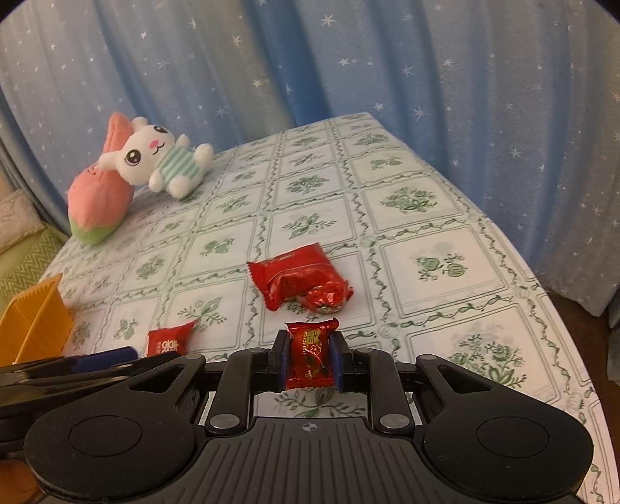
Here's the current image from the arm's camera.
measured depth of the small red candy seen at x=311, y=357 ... 12.7 cm
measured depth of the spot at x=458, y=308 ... 17.5 cm
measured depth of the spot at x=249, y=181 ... 40.8 cm
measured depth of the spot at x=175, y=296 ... 26.7 cm
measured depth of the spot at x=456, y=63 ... 43.4 cm
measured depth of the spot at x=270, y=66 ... 48.3 cm
